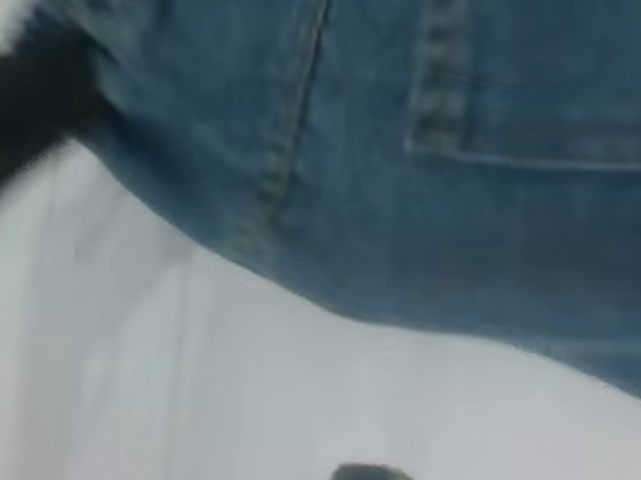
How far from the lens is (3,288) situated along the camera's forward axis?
0.599m

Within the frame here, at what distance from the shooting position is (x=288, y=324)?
0.394 m

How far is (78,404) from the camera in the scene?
0.524 meters

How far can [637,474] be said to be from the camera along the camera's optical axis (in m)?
0.286

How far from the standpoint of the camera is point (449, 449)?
335mm

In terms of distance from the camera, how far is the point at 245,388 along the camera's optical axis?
0.416 meters

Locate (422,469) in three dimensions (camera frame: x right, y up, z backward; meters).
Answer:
(0.025, -0.056, -0.343)

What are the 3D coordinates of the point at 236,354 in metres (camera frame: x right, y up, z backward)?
(-0.025, -0.035, -0.420)

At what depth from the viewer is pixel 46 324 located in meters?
0.554

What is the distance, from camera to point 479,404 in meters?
0.325

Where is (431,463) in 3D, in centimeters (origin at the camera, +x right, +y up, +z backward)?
(2.7, -5.4, -34.1)

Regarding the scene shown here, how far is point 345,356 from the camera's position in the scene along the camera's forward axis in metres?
0.369
